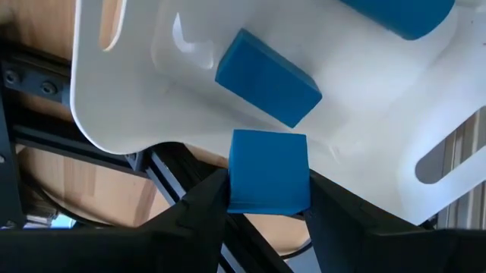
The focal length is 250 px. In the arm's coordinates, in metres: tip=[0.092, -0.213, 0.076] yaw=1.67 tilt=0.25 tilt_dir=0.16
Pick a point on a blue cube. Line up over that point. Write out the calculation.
Blue cube: pixel (268, 171)
Where the gripper would land: (267, 181)
Error right in the image ≈ -0.001 m
Error up in the image ≈ 0.013 m
Image right, in the arm's axes = (cos(yaw), sin(yaw)) = (cos(1.67), sin(1.67)) = (-0.099, 0.995)
Image up, in the arm's axes = (-sin(yaw), cos(yaw)) = (-0.995, -0.099)
Move = error right · image right + error up · image up = -0.001 · (-0.099, 0.995) + 0.013 · (-0.995, -0.099) = (-0.013, -0.002) m
Goal = tip + move = (0.092, -0.213) + (-0.013, -0.002) = (0.079, -0.215) m
Length of the move = √((-0.013)² + (-0.002)²) = 0.013 m
Lined up before the move (within 0.02 m)? 0.013 < 0.02, so yes
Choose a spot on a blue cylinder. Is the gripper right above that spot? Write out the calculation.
Blue cylinder: pixel (399, 14)
Where the gripper would land: (267, 181)
Error right in the image ≈ 0.071 m
Error up in the image ≈ 0.059 m
Image right, in the arm's axes = (cos(yaw), sin(yaw)) = (cos(1.67), sin(1.67)) = (-0.099, 0.995)
Image up, in the arm's axes = (-sin(yaw), cos(yaw)) = (-0.995, -0.099)
Move = error right · image right + error up · image up = 0.071 · (-0.099, 0.995) + 0.059 · (-0.995, -0.099) = (-0.066, 0.065) m
Goal = tip + move = (0.092, -0.213) + (-0.066, 0.065) = (0.026, -0.148) m
Length of the move = √((-0.066)² + 0.065²) = 0.093 m
Lined up (within 0.02 m)? 0.093 ≥ 0.02, so no
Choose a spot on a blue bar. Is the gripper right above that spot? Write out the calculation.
Blue bar: pixel (267, 77)
Where the gripper would land: (267, 181)
Error right in the image ≈ 0.005 m
Error up in the image ≈ 0.025 m
Image right, in the arm's axes = (cos(yaw), sin(yaw)) = (cos(1.67), sin(1.67)) = (-0.099, 0.995)
Image up, in the arm's axes = (-sin(yaw), cos(yaw)) = (-0.995, -0.099)
Move = error right · image right + error up · image up = 0.005 · (-0.099, 0.995) + 0.025 · (-0.995, -0.099) = (-0.025, 0.003) m
Goal = tip + move = (0.092, -0.213) + (-0.025, 0.003) = (0.067, -0.210) m
Length of the move = √((-0.025)² + 0.003²) = 0.025 m
Lined up (within 0.02 m)? 0.025 ≥ 0.02, so no
